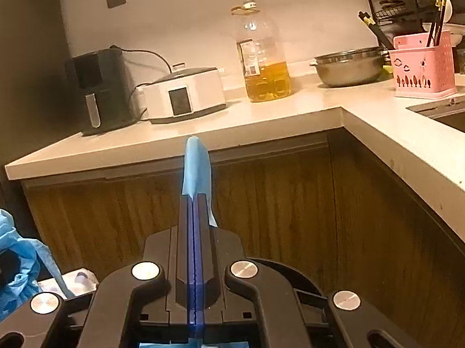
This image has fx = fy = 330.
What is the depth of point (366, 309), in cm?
6.2
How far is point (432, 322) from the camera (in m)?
0.285
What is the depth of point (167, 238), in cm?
10.2
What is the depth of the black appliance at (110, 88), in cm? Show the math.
Physical size ≈ 20.1 cm
Edges: (77, 96), (129, 84)
Size in pixels = sqrt((129 - 77)^2 + (96 - 84)^2) = 53 px
Depth = focal length * physical size / size in pixels = 330 * 20.1 / 53 = 125.2 cm
